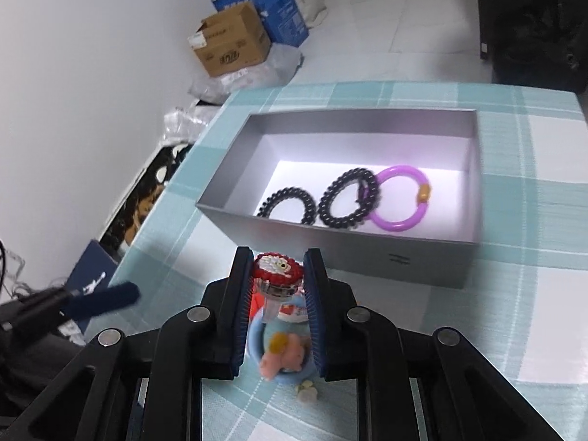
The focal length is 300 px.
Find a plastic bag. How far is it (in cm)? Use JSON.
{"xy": [275, 72], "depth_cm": 110.8}
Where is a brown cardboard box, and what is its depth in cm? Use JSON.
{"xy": [232, 39], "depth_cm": 103.9}
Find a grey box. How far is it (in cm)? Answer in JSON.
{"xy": [294, 148], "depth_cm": 26.6}
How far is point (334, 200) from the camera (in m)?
0.235
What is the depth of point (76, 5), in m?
0.716
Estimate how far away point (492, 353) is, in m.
0.117
